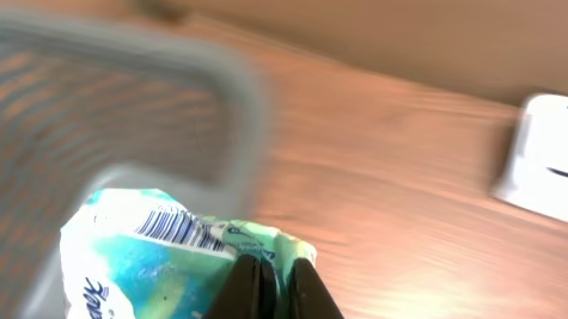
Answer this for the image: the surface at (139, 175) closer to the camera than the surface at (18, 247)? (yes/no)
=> No.
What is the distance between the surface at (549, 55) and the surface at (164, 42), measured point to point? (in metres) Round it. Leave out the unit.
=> 0.45
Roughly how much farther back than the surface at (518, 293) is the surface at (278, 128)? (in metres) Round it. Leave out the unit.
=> 0.10
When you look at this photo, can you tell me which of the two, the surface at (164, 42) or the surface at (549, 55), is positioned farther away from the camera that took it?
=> surface at (549, 55)
